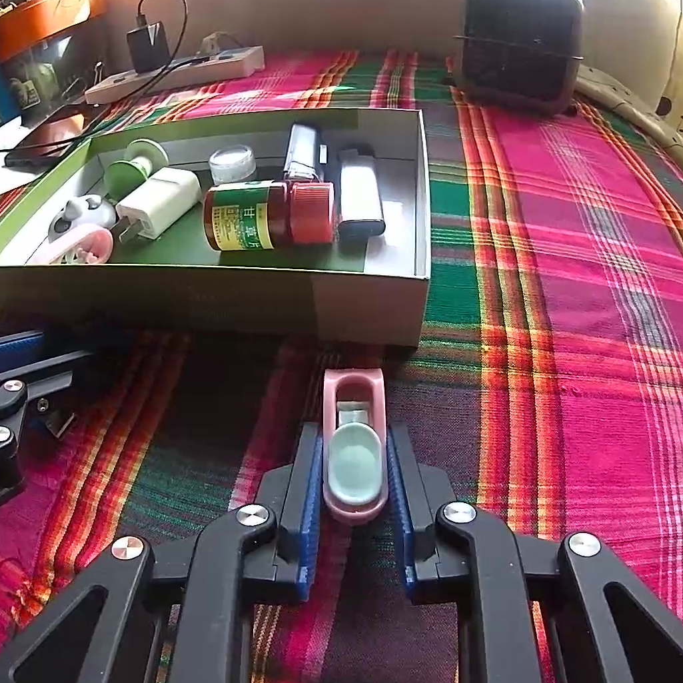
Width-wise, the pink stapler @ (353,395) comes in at 0.6 in.
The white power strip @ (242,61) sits 15.3 in from the camera.
